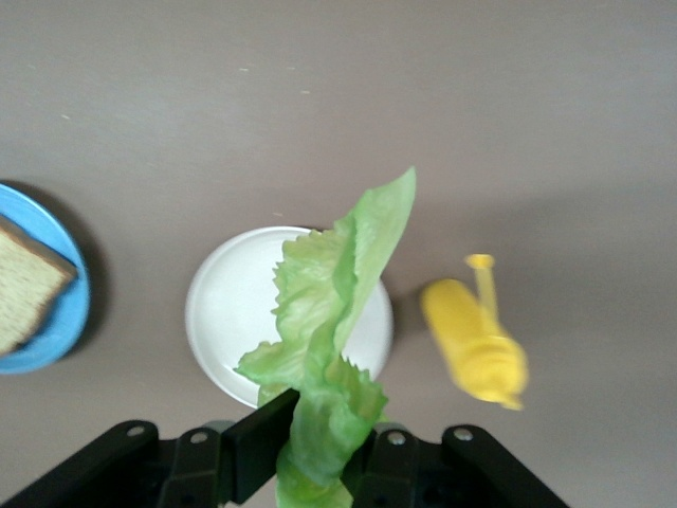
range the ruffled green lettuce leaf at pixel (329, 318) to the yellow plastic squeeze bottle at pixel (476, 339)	6.9 inches
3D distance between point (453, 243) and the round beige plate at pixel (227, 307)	9.4 inches
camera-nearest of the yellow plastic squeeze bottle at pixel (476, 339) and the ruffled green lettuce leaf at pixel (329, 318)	The ruffled green lettuce leaf
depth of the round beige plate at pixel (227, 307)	16.7 inches
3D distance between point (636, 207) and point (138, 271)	20.0 inches
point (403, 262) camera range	16.4 inches
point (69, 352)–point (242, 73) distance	14.0 inches
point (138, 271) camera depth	16.7 inches
